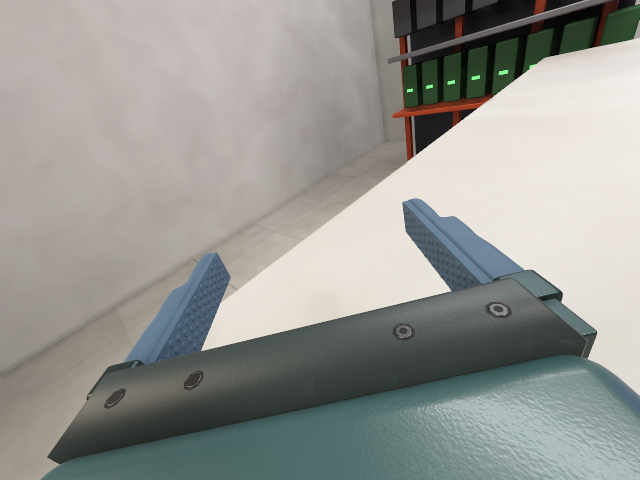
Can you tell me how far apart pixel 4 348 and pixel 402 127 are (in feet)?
13.660

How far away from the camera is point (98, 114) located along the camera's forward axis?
1553 millimetres

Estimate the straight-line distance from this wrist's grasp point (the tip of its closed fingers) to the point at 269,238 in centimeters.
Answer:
200.3

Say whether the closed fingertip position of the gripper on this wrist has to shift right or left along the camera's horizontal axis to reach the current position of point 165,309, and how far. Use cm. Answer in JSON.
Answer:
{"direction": "left", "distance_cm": 6.3}

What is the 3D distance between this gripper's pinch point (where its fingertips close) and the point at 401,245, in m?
0.163

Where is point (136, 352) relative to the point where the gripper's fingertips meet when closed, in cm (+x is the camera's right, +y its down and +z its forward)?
(-6.2, 4.0, -5.9)

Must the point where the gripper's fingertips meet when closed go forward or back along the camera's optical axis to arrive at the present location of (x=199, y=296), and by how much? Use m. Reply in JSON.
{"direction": "back", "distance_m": 0.030}

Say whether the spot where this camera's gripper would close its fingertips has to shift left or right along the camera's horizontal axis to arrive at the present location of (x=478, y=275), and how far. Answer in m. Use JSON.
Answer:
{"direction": "right", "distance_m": 0.056}

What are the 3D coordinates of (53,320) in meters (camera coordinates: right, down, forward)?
(-1.673, 0.505, 1.605)

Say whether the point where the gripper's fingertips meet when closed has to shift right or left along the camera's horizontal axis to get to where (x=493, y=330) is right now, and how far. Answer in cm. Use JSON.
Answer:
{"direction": "right", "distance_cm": 4.0}

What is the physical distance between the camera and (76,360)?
145.0 cm

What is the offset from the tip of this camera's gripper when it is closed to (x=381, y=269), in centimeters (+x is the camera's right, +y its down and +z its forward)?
(6.8, 2.9, 10.7)

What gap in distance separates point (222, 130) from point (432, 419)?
7.844ft

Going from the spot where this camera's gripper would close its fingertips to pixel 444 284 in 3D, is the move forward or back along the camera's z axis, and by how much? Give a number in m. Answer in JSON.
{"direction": "forward", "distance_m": 0.071}

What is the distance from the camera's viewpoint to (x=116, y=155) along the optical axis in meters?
1.653

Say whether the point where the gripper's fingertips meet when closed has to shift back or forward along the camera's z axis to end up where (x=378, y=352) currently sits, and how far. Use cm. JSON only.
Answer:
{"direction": "back", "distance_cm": 9.8}

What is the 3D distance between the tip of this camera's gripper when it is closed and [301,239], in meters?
1.822

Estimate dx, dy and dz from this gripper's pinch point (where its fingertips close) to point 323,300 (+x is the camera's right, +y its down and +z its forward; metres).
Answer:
(0.008, 0.057, 0.091)

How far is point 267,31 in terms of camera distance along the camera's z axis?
7.156 feet

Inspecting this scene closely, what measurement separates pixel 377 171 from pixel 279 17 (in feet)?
5.403
